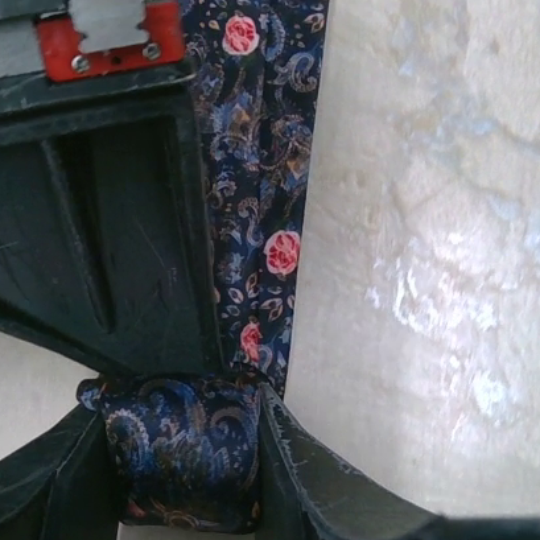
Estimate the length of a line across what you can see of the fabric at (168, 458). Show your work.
Actual size ≈ 3.4 cm
Edges: (168, 376), (168, 526)
Size in the image = 526 - 376 = 150 px
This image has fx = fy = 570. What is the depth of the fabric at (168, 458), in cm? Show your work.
Distance from the camera = focal length · actual size / size in the image = 570 · 3.4 / 150 = 12.9 cm
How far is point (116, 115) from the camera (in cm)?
8.4
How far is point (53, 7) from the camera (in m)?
0.072
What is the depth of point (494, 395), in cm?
15.5
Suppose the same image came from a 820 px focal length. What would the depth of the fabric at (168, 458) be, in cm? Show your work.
Distance from the camera = focal length · actual size / size in the image = 820 · 3.4 / 150 = 18.6 cm
